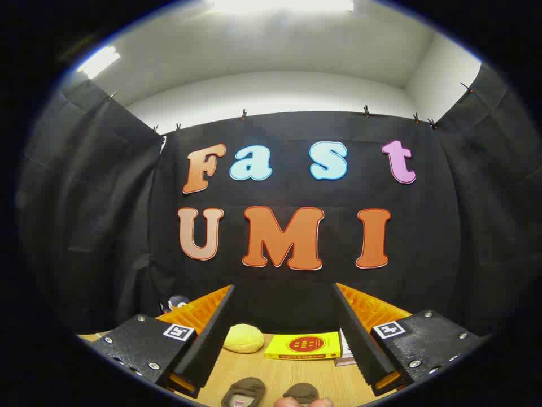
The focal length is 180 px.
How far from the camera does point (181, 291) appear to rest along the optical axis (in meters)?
0.881

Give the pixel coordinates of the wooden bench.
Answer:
[269,370]

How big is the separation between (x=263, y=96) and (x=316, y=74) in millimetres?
610

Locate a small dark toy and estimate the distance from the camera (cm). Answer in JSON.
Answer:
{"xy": [175, 303], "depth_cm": 56.7}

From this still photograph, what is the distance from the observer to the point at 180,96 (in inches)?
63.44

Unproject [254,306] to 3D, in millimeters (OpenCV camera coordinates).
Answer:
(-90, 561, 755)

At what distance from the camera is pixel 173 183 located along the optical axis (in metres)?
1.091

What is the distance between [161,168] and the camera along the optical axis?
3.732 ft

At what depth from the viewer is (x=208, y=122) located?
130.7 centimetres

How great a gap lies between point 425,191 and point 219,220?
109.3cm

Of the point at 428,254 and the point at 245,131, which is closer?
the point at 428,254

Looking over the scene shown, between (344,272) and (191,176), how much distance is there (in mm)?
1039

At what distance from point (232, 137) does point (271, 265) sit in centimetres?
87.8

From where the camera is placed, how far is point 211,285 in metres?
0.840

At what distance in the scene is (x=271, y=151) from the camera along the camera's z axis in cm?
97.7

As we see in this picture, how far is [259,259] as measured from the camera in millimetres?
815

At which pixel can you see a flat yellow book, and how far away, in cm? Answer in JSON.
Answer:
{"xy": [304, 345], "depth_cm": 45.7}

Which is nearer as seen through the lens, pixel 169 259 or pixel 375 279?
pixel 375 279

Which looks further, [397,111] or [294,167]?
[397,111]

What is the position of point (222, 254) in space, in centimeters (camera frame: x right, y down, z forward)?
(-24.7, 28.8, 86.9)
